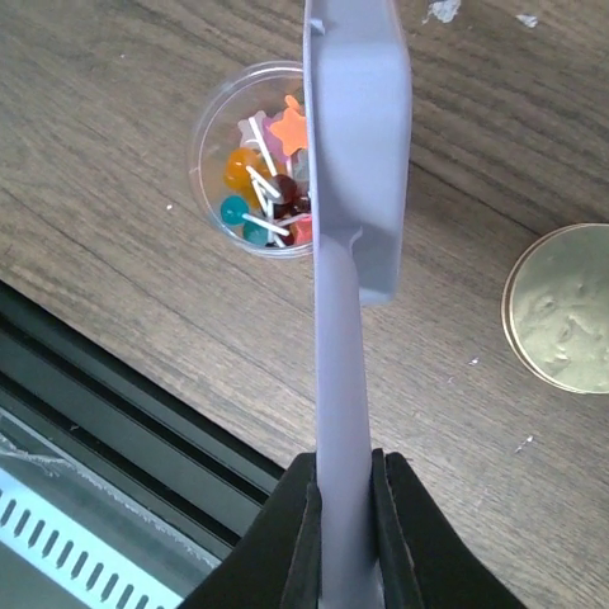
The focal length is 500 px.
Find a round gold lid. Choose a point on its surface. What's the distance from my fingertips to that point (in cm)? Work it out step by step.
Where the fingertips would meet: pixel (348, 483), depth ≈ 9.5 cm
Round gold lid: pixel (594, 297), depth ≈ 24.4 cm
Ahead = object depth − fingertip depth = 24.4 − 9.5 = 14.9 cm
Right of the fingertips ≈ 12.5 cm
Down from the fingertips ≈ -3.8 cm
Straight-line distance = √(ahead² + right² + down²) = √(14.9² + 12.5² + (-3.8)²) = 19.8 cm
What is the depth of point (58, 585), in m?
0.290
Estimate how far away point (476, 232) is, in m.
0.257
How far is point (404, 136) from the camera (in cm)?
11.3
